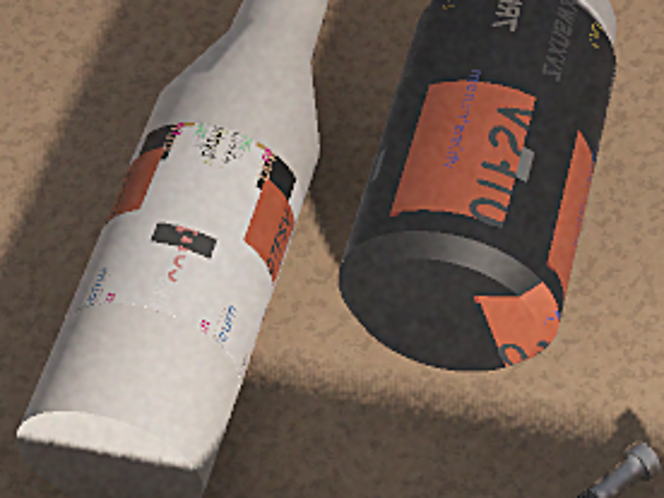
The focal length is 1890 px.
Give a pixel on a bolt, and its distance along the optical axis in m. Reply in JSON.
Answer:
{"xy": [595, 496], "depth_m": 0.590}

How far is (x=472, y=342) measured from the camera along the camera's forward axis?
2.004 ft

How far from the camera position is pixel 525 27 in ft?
2.062

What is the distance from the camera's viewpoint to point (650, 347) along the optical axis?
0.633 meters

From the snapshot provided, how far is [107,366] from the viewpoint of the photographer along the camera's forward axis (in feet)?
1.883

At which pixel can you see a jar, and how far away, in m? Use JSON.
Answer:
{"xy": [484, 167], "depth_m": 0.593}

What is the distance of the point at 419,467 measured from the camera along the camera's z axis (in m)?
0.613

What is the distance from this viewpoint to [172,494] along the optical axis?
59.3 centimetres

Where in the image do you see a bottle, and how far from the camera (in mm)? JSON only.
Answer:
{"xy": [188, 253], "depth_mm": 599}
